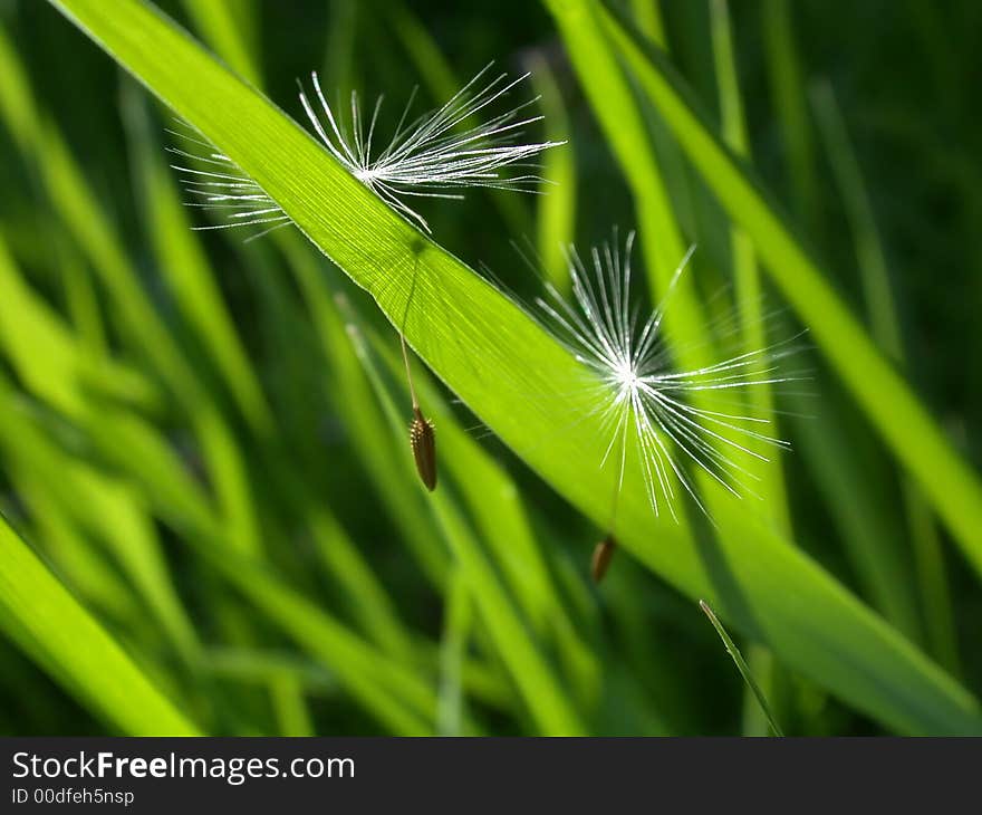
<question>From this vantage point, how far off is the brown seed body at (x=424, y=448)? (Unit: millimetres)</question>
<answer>Approx. 63 mm.</answer>
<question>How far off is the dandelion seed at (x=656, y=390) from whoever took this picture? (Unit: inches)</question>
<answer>Approx. 2.7 in.</answer>
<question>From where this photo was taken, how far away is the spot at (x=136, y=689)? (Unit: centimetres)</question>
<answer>Approx. 7.2 cm.</answer>
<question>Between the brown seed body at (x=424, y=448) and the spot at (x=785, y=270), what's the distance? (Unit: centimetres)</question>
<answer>Approx. 1.9 cm.</answer>
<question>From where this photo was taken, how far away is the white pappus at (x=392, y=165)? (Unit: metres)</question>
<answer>Approx. 0.066 m.</answer>
